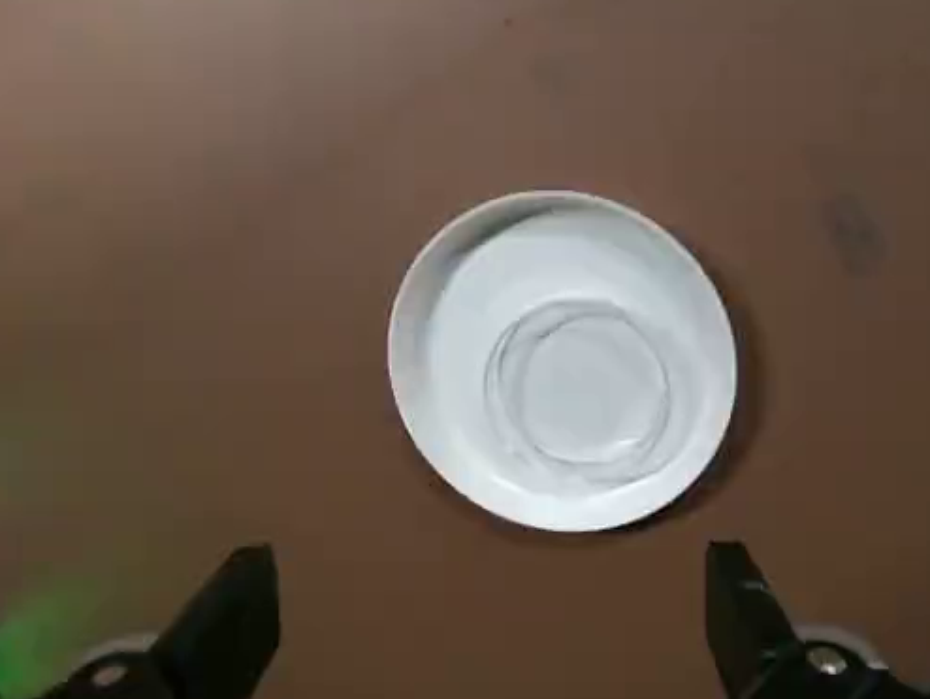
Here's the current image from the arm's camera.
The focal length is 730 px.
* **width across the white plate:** 18.5 cm
